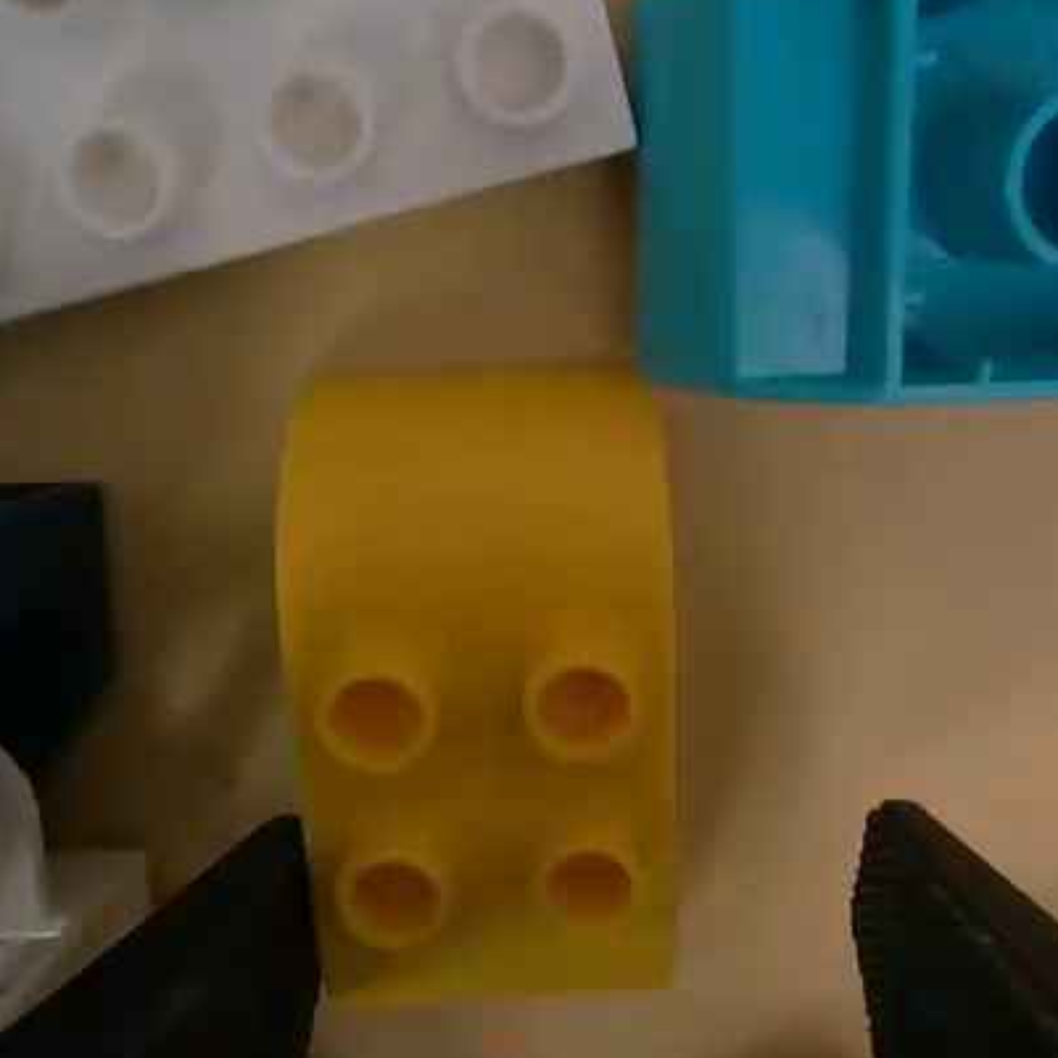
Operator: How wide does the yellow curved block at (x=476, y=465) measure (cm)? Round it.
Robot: 3
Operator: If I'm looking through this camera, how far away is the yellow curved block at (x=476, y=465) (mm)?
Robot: 85
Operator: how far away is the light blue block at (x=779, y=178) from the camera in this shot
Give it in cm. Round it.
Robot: 8
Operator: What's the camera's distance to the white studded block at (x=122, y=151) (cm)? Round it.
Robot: 8
